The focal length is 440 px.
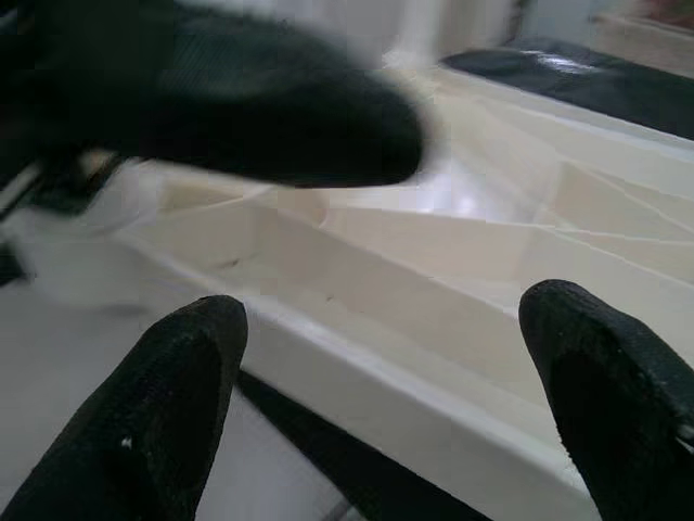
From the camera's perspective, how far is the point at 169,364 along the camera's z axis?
69mm

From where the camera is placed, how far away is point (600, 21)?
2.985 ft

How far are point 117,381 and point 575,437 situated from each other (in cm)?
7.8

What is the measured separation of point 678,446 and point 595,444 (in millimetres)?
17

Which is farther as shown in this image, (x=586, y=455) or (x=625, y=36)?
(x=625, y=36)

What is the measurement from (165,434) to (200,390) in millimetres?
12

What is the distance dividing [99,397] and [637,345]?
0.262 feet

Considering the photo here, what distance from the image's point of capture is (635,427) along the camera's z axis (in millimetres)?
63

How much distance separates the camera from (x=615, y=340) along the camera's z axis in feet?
0.219

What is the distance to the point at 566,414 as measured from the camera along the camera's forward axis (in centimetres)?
8.3

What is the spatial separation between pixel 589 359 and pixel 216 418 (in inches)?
2.63

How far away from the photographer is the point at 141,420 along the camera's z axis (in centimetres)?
6.0

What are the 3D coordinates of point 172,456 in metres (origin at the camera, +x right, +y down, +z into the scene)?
(-0.026, 0.030, 0.066)

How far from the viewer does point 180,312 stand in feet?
0.279

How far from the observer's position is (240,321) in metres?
0.099

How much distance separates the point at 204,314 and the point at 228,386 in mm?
17

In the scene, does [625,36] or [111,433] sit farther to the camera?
[625,36]

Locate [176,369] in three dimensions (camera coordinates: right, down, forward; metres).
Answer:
(-0.027, 0.018, 0.069)

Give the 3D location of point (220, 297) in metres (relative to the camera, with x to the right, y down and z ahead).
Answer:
(-0.028, 0.009, 0.096)

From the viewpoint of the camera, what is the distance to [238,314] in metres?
0.099
